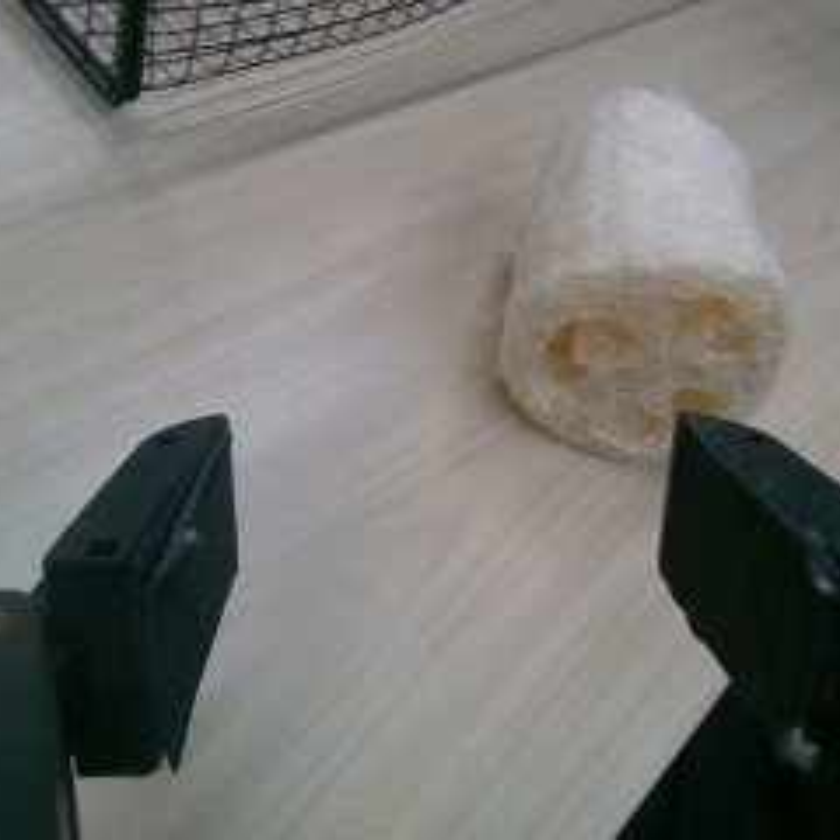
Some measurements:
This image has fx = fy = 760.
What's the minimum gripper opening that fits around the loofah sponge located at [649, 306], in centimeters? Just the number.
6.1
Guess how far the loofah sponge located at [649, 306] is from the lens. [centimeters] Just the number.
16.1
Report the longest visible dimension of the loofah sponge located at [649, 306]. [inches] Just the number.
3.5
